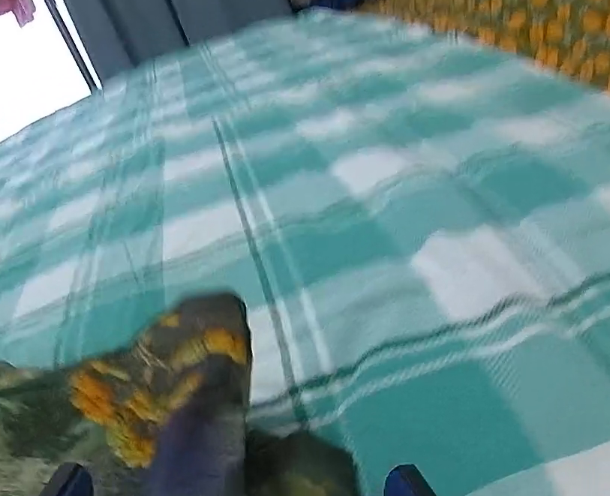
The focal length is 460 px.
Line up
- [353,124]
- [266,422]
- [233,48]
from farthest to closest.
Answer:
[233,48]
[353,124]
[266,422]

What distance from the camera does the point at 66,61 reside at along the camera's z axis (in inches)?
90.19

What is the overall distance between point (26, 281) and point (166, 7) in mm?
2010

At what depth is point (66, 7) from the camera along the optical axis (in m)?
1.818

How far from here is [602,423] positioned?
16.6 cm

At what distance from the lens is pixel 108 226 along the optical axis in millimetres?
472

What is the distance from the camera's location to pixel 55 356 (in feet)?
0.994

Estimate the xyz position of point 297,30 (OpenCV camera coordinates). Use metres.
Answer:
(-0.001, -0.637, 1.234)

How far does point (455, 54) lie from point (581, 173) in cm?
44.2

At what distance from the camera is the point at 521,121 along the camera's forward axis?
0.445m

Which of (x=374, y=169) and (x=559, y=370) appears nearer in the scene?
(x=559, y=370)

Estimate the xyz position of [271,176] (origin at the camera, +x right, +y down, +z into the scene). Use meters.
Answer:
(-0.033, -0.073, 0.468)

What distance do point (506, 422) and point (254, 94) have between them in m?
0.695

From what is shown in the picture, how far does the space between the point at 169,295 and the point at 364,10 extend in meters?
1.251

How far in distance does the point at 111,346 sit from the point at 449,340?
0.734 feet

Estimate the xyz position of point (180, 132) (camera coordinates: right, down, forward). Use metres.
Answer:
(-0.187, -0.186, 0.686)

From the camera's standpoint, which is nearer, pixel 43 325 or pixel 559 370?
pixel 559 370

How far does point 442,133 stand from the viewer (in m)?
0.460

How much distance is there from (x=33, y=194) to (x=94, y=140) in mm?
198

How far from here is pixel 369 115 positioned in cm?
54.9

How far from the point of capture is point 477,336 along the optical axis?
22.7 centimetres

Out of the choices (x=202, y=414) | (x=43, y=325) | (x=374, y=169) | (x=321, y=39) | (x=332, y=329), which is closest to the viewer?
(x=202, y=414)

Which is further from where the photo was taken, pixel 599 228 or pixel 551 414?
pixel 599 228
